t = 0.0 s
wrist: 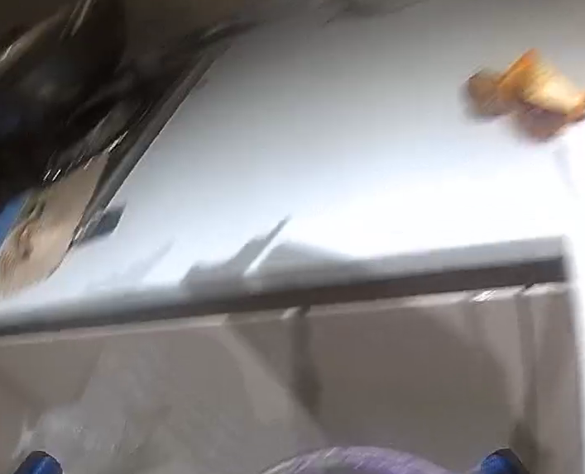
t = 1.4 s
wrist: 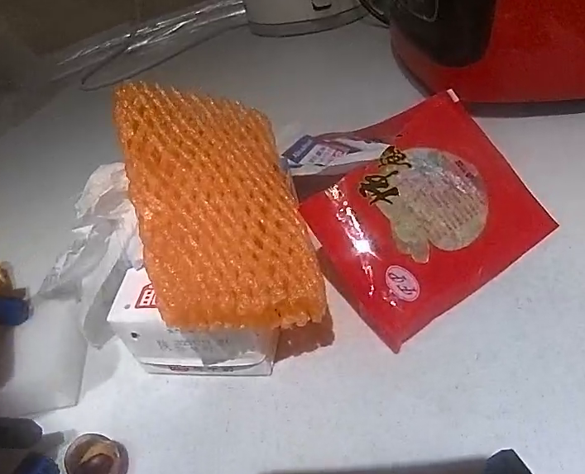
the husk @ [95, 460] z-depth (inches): 7.2
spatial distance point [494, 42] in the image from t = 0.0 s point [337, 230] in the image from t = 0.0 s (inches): 10.8
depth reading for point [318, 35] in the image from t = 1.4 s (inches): 20.2
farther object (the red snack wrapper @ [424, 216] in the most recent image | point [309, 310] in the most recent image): red snack wrapper @ [424, 216] in the most recent image
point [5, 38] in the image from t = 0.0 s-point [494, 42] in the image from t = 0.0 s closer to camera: point [494, 42] in the image from t = 0.0 s
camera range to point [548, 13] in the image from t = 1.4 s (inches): 10.6
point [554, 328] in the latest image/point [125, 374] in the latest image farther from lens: point [125, 374] in the latest image
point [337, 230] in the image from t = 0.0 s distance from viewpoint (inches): 12.9
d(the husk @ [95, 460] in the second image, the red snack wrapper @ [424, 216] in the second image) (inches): 6.9
